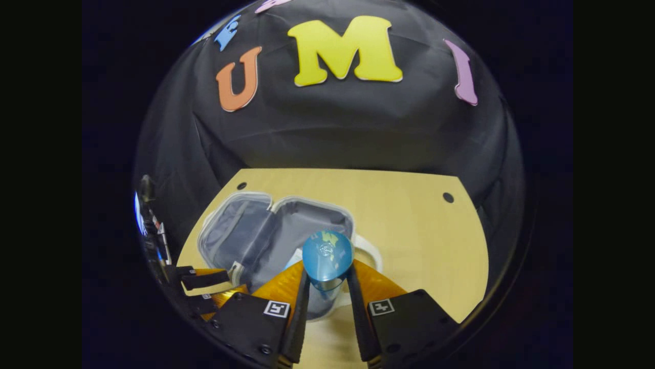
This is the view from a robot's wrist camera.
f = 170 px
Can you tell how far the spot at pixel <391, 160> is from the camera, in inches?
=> approximately 24.2in
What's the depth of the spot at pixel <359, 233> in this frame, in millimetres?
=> approximately 427mm
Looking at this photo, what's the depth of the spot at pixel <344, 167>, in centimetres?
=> approximately 70.1cm
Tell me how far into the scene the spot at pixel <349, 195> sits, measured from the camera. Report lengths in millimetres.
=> approximately 552mm
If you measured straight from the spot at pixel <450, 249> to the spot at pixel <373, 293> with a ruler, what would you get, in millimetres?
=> approximately 397mm
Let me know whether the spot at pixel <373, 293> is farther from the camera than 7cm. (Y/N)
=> Y
